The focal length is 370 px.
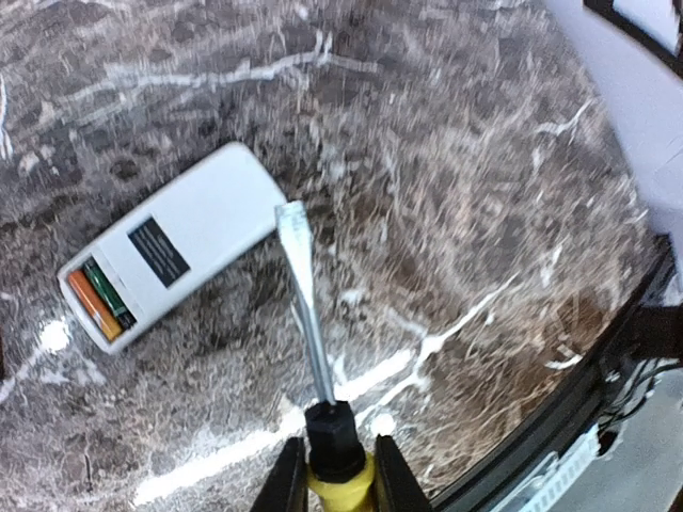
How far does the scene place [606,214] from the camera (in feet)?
1.096

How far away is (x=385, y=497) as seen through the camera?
0.216ft

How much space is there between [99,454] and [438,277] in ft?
0.814

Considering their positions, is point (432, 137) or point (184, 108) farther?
point (432, 137)

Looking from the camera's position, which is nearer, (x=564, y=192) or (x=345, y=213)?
(x=345, y=213)

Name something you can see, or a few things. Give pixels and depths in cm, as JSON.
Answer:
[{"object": "orange battery", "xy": [94, 304], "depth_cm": 16.5}, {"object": "screwdriver", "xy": [307, 321], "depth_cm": 8.6}, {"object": "white remote control", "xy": [187, 240], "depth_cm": 18.0}]

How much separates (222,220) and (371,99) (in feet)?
0.465

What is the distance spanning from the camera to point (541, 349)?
0.274 m

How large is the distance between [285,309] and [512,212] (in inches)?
7.94

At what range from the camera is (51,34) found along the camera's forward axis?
6.93 inches

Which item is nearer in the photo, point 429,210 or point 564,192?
point 429,210

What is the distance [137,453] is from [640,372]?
1.673 feet

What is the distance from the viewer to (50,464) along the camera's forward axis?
0.497 ft

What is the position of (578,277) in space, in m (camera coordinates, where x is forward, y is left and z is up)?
(0.302, -0.240, -0.020)

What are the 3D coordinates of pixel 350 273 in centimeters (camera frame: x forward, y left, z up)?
(22.7, -1.1, -1.0)

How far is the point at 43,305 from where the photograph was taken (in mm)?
165

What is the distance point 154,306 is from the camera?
172 millimetres

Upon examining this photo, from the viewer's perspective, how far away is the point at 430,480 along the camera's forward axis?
0.228 m
